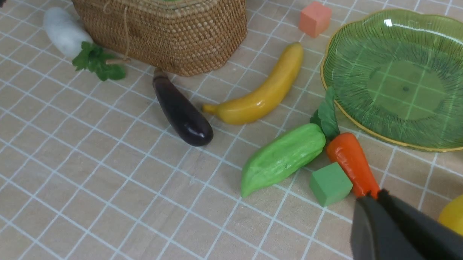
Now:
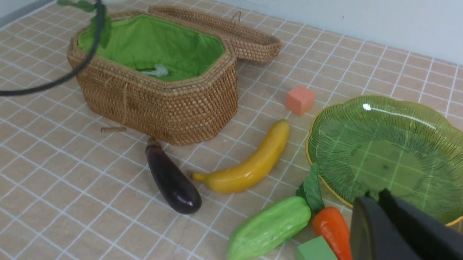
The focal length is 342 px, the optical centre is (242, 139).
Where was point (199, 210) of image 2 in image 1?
[211, 142]
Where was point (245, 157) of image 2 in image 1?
[256, 86]
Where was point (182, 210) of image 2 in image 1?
[194, 142]
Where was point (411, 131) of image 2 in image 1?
[435, 49]
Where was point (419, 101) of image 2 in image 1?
[446, 14]
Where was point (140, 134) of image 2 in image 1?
[146, 66]
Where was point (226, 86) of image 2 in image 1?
[234, 5]
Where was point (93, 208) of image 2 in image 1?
[105, 143]
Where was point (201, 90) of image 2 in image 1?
[206, 9]
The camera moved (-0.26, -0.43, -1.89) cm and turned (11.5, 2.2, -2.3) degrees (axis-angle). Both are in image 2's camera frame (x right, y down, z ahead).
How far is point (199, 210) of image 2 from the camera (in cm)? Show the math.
Match in image 1: (211, 142)
Lens distortion: small
Without the rotation = (211, 142) rotated by (-11.5, -2.2, 2.3) degrees = (195, 210)
Parallax in x = 195 - 199 = -4 px, too small to triangulate
Depth ≈ 47.9 cm
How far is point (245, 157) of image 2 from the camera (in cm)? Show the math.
Match in image 1: (256, 86)
Lens distortion: small
Without the rotation = (256, 86) rotated by (-11.5, -2.2, 2.3) degrees = (243, 155)
Parallax in x = 243 - 245 = -2 px, too small to triangulate
Depth ≈ 54.3 cm
